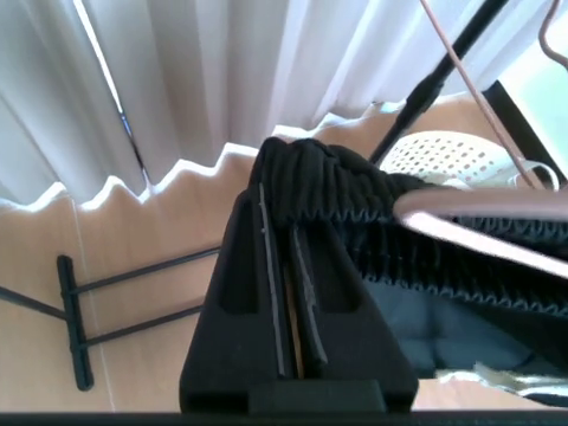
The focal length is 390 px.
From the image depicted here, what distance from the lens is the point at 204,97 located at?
1046 millimetres

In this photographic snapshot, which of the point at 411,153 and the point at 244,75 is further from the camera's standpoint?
the point at 411,153

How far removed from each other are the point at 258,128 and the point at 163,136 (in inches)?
12.65

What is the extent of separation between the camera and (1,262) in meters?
1.147

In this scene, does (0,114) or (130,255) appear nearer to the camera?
(0,114)

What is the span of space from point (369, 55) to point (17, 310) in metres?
1.343

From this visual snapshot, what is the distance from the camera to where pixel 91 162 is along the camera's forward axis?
3.666 feet

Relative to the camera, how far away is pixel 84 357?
3.481ft

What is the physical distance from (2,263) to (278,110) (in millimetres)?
1035

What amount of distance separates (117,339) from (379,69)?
1190mm

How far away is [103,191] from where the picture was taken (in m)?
1.277

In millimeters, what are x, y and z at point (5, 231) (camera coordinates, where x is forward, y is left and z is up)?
(1186, 929, -62)

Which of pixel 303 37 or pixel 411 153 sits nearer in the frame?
pixel 303 37

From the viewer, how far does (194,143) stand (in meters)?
1.256

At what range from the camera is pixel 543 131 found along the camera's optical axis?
5.060 feet

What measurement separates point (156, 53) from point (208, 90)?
17.9cm

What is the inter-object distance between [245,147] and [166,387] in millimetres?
845

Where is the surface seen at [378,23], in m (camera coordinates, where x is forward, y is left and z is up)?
(1.092, -0.256, 0.526)

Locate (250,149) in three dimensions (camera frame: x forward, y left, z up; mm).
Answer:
(1424, 130, 235)

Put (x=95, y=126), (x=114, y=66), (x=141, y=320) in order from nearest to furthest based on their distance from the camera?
(x=114, y=66) < (x=95, y=126) < (x=141, y=320)

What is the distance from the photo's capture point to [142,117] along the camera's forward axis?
992 millimetres

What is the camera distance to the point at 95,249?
121.0 centimetres

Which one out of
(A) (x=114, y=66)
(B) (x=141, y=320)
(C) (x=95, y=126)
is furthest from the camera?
(B) (x=141, y=320)
